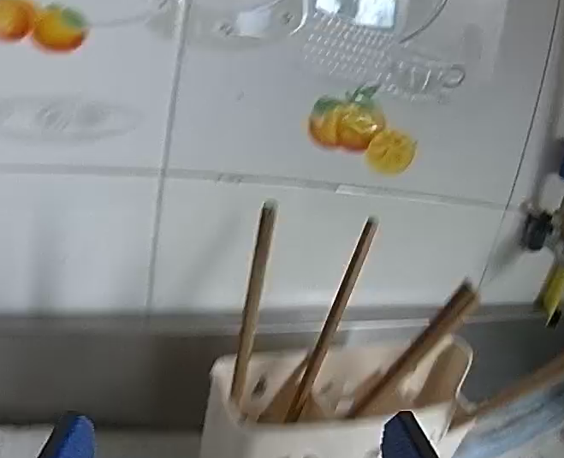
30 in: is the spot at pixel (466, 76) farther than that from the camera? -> no
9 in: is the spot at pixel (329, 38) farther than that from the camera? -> yes
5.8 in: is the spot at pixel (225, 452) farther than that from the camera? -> yes
